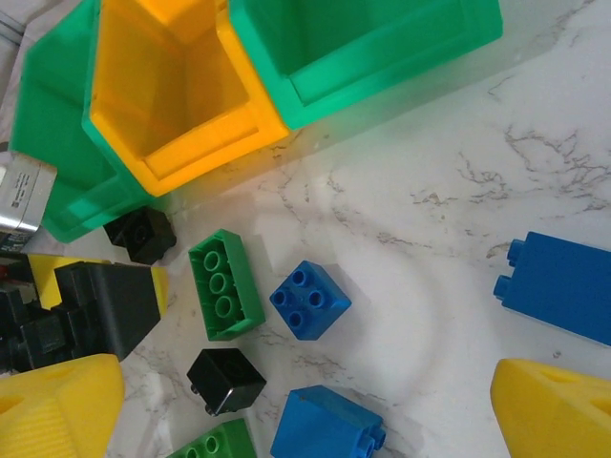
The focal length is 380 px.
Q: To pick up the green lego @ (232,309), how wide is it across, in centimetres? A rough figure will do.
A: Close to 4 centimetres.
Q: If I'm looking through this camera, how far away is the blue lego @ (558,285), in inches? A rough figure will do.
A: That's 5 inches.
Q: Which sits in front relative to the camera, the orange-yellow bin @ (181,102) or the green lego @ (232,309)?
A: That's the green lego.
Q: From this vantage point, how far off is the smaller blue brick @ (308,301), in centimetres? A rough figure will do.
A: About 20 centimetres from the camera.
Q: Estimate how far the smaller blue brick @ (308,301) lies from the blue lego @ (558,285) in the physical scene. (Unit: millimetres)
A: ~111 millimetres
